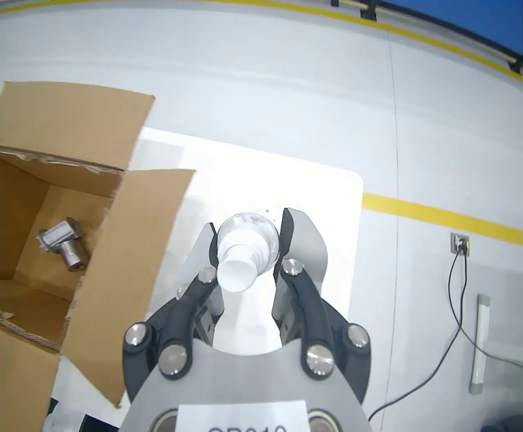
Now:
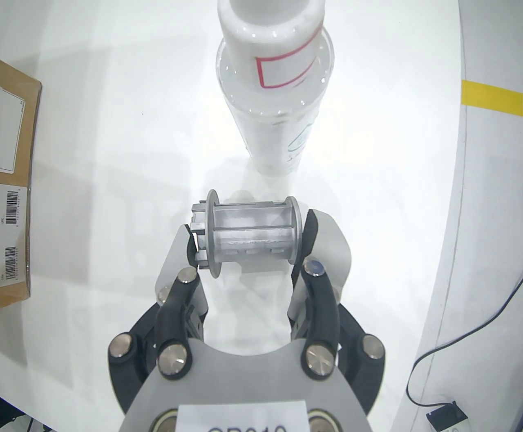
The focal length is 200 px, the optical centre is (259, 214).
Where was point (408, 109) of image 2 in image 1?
[337, 253]
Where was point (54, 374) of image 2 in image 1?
hidden
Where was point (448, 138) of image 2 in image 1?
[352, 266]
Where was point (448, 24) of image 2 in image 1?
[355, 218]
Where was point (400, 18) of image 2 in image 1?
[336, 215]
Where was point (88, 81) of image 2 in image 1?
[200, 217]
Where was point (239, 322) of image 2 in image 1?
[264, 345]
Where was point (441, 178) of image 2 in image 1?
[349, 282]
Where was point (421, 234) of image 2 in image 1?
[342, 305]
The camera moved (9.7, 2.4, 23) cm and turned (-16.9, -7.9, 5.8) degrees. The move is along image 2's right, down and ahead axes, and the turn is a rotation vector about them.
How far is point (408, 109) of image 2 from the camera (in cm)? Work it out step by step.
Same point in image 1: (337, 253)
Lens distortion: too large to triangulate
Depth: about 14.4 cm
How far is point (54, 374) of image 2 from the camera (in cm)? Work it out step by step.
Same point in image 1: hidden, so can't triangulate
Depth: about 19.5 cm
